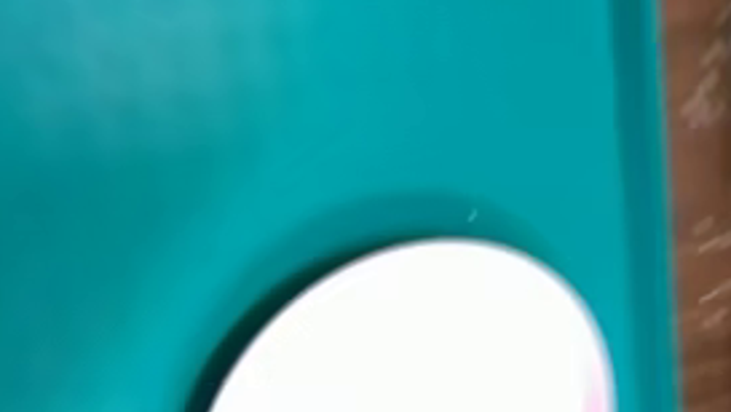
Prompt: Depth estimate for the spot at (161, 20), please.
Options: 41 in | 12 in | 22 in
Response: 12 in

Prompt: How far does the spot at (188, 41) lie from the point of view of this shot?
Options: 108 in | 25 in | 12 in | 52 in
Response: 12 in

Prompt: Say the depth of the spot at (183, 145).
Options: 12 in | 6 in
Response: 12 in

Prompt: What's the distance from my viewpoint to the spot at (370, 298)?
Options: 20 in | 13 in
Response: 13 in

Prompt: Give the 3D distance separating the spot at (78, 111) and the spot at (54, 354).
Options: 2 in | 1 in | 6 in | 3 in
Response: 3 in

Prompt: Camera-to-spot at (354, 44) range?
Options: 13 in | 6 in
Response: 13 in

